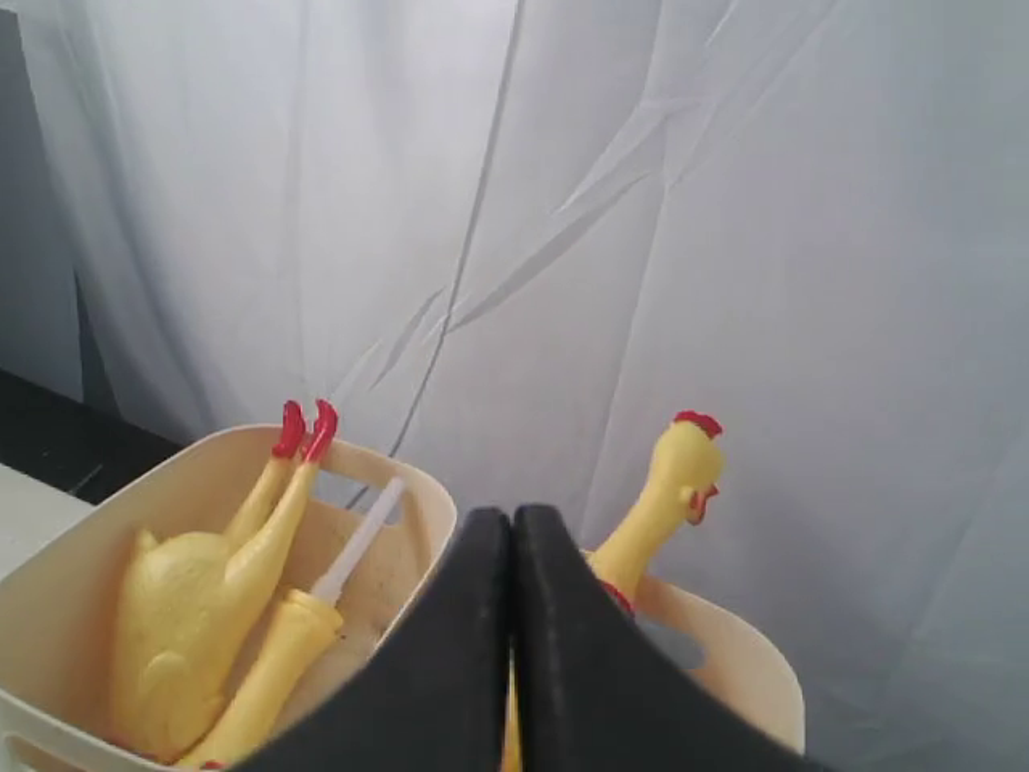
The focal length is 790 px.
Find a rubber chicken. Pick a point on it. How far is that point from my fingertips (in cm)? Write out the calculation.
Where the fingertips would meet: at (508, 561), depth ≈ 12.0 cm
Rubber chicken: at (198, 587), depth ≈ 45.2 cm
Ahead = object depth - fingertip depth = 45.2 - 12.0 = 33.2 cm
Right of the fingertips ≈ -17.7 cm
Down from the fingertips ≈ 10.2 cm
Distance = sqrt(ahead^2 + right^2 + down^2) = sqrt(33.2^2 + (-17.7)^2 + 10.2^2) = 39.0 cm
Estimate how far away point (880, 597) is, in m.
0.576
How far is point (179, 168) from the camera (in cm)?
72.1
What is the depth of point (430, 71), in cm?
56.0
